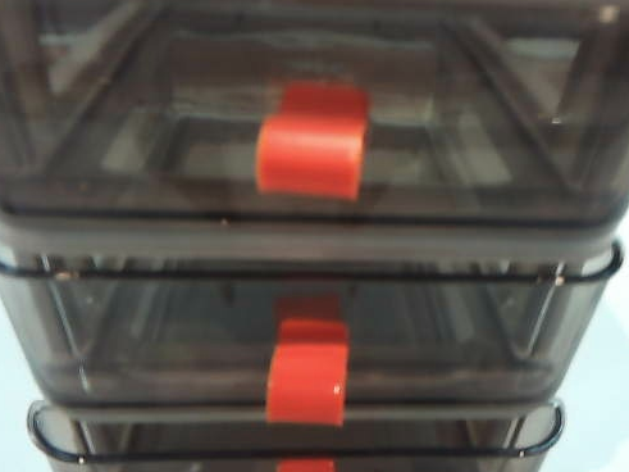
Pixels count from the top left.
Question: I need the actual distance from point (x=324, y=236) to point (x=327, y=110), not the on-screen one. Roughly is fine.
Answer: 1 inch

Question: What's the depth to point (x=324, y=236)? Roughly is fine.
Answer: 4 inches

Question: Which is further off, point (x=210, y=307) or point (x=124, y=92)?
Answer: point (x=210, y=307)

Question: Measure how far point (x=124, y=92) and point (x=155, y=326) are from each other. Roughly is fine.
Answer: 2 inches

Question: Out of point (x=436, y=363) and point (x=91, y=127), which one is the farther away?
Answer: point (x=436, y=363)

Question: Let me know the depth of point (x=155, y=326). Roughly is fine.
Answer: 5 inches

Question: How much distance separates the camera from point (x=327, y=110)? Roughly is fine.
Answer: 4 inches

